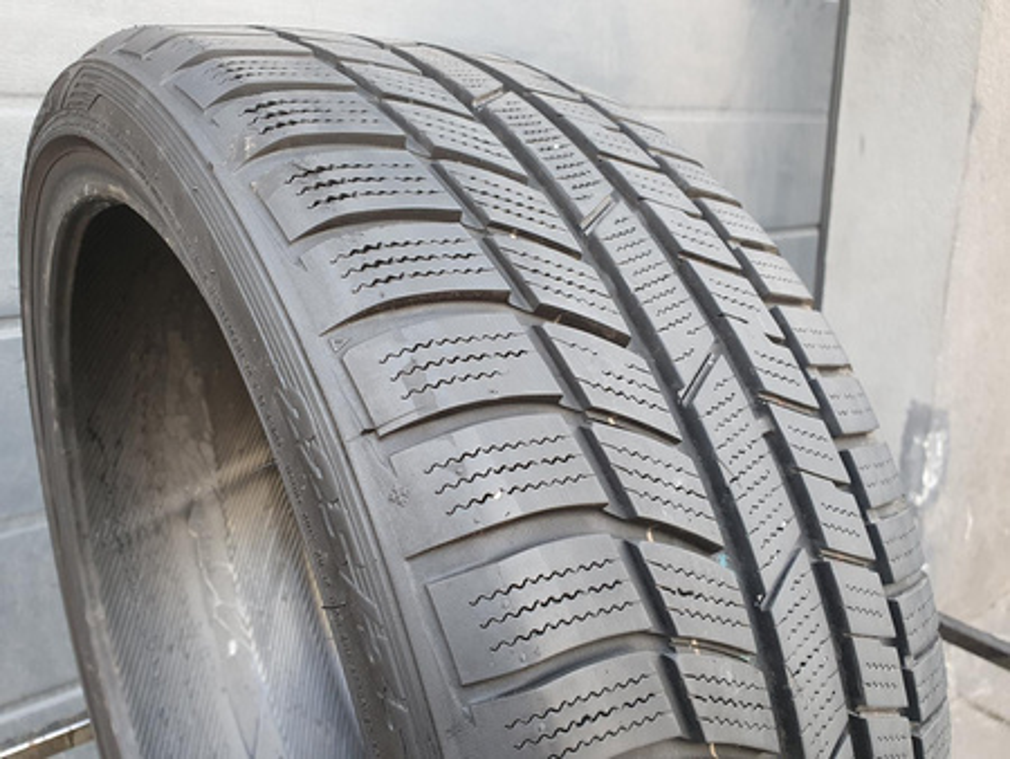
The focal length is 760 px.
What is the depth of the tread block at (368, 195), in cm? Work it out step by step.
Opposite edges: (263, 203), (434, 176)
Real span: about 5.0 cm
Span in pixels = sqrt((434 - 263)^2 + (203 - 176)^2) = 173 px
Distance = focal length * real span / span in pixels = 760 * 5.0 / 173 = 22.0 cm
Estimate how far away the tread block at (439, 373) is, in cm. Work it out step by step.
Opposite edges: (355, 388), (536, 349)
Real span: about 4.8 cm
Span in pixels = sqrt((536 - 355)^2 + (388 - 349)^2) = 185 px
Distance = focal length * real span / span in pixels = 760 * 4.8 / 185 = 19.7 cm
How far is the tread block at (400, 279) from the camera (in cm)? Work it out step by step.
Opposite edges: (302, 294), (490, 261)
Real span: about 5.2 cm
Span in pixels = sqrt((490 - 302)^2 + (294 - 261)^2) = 191 px
Distance = focal length * real span / span in pixels = 760 * 5.2 / 191 = 20.7 cm
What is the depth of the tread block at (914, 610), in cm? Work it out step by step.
Opposite edges: (925, 575), (909, 656)
Real span: about 3.1 cm
Span in pixels = sqrt((925 - 909)^2 + (656 - 575)^2) = 83 px
Distance = focal length * real span / span in pixels = 760 * 3.1 / 83 = 28.4 cm
